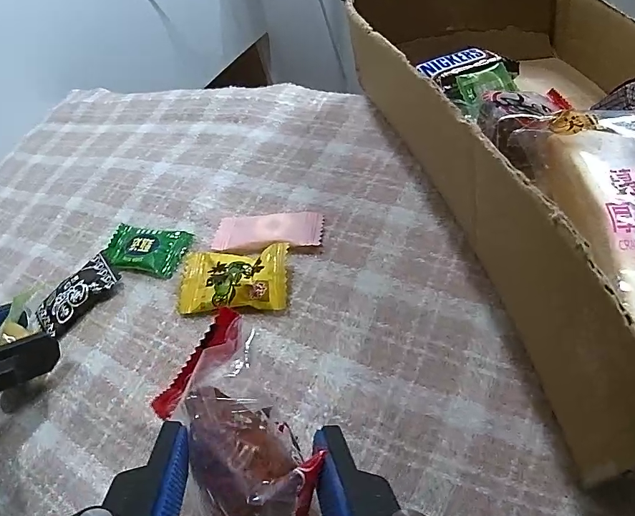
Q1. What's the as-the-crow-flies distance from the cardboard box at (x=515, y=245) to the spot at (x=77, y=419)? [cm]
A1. 17.5 cm

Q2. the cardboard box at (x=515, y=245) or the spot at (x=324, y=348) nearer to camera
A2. the cardboard box at (x=515, y=245)

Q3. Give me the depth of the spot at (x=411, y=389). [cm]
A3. 14.3 cm

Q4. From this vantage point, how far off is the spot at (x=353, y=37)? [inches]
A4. 8.7 in

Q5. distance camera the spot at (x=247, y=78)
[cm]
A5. 75.6 cm

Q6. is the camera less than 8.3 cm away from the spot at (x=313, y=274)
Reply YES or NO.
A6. NO

